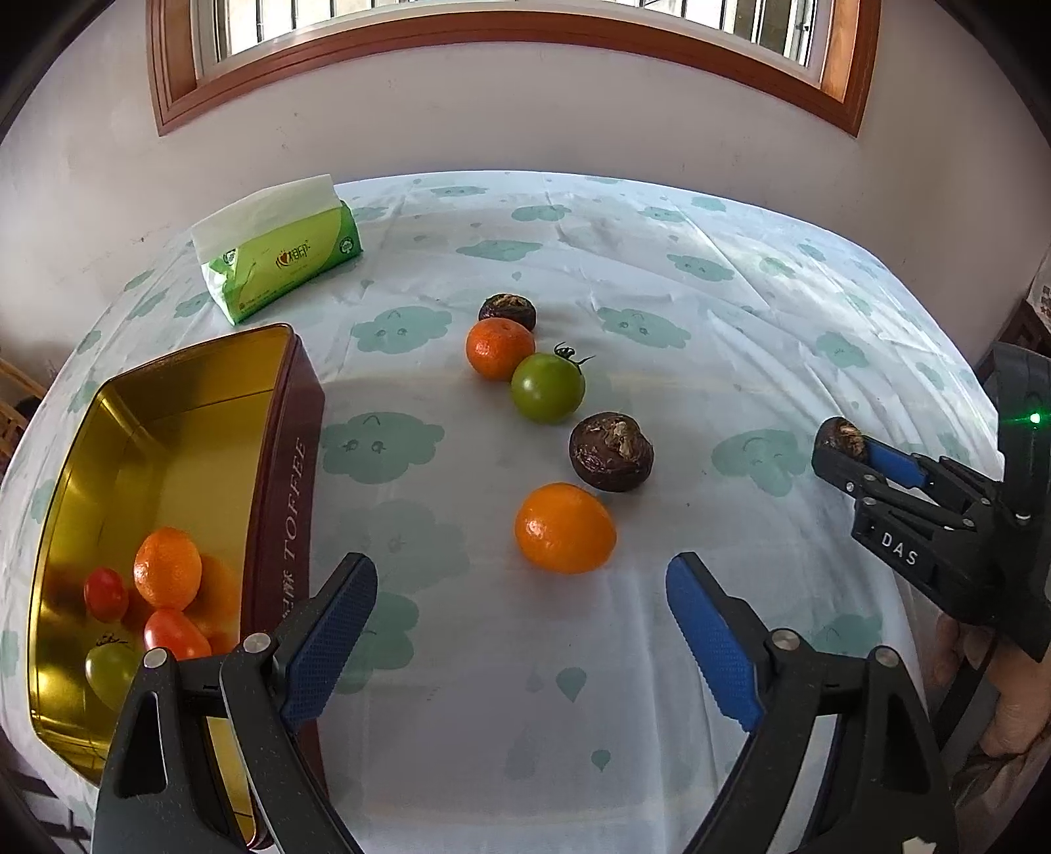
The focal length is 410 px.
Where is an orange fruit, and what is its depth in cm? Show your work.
Position in the image: (563, 529)
Opposite edges: (520, 507), (611, 553)
Apparent span = √((611 - 520)² + (553 - 507)²) = 102 px
Actual span ≈ 3.9 cm
Depth = focal length × actual span / apparent span = 410 × 3.9 / 102 = 15.7 cm
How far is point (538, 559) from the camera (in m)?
0.150
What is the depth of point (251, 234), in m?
0.233
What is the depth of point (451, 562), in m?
0.165
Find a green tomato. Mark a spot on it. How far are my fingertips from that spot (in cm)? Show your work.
Where the fingertips would meet: pixel (522, 552), depth ≈ 13.1 cm
Green tomato: pixel (545, 383), depth ≈ 18.7 cm
Forward = object depth - fingertip depth = 18.7 - 13.1 = 5.6 cm
Right of the fingertips ≈ 1.1 cm
Down from the fingertips ≈ -6.4 cm
Total distance = √(forward² + right² + down²) = √(5.6² + 1.1² + (-6.4)²) = 8.6 cm
